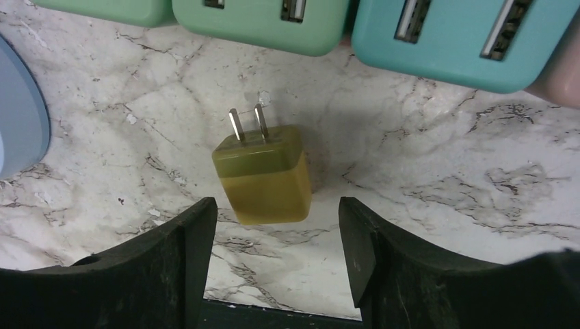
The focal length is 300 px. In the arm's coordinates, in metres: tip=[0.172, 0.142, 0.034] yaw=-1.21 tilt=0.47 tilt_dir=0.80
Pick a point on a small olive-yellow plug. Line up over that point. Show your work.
Small olive-yellow plug: at (258, 157)
Where the gripper would land: (278, 203)
Gap right in the image: about -0.008 m
Gap up in the image: about 0.026 m
Image right, in the arm's axes = (cos(yaw), sin(yaw)) = (cos(-1.21), sin(-1.21)) = (0.353, -0.936)
Image up, in the arm's axes = (-sin(yaw), cos(yaw)) = (0.936, 0.353)
Move = gap right * image right + gap up * image up = -0.008 * (0.353, -0.936) + 0.026 * (0.936, 0.353) = (0.022, 0.017) m
Goal = tip + move = (0.172, 0.142) + (0.022, 0.017) = (0.194, 0.159) m
Length of the move = sqrt(0.022^2 + 0.017^2) = 0.028 m
Already lined up (within 0.02 m)? 0.028 >= 0.02, so no
